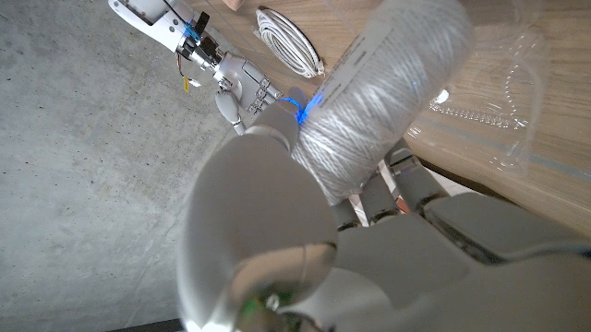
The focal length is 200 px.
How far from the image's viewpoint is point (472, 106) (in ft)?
0.83

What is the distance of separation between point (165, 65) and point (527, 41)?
0.95m

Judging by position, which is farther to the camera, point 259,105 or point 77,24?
point 77,24

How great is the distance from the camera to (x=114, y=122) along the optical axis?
75.9 cm

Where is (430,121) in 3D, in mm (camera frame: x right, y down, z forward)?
(230, -86, 351)

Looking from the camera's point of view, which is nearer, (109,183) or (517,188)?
(517,188)

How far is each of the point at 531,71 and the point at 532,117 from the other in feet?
0.21

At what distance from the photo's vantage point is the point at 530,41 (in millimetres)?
154

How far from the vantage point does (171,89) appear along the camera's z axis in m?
0.81

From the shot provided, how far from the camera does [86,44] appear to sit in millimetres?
638

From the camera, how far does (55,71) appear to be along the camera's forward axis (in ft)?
2.06

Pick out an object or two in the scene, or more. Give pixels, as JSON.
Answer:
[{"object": "string", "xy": [382, 97]}]

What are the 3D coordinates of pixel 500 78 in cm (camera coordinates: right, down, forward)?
(19.7, -8.6, 19.7)

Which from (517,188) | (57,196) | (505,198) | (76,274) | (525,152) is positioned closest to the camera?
(525,152)

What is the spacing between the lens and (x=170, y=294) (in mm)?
1280

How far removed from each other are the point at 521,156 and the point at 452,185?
20.7 cm

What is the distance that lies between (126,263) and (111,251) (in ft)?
0.34

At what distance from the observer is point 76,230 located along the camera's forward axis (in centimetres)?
84.2
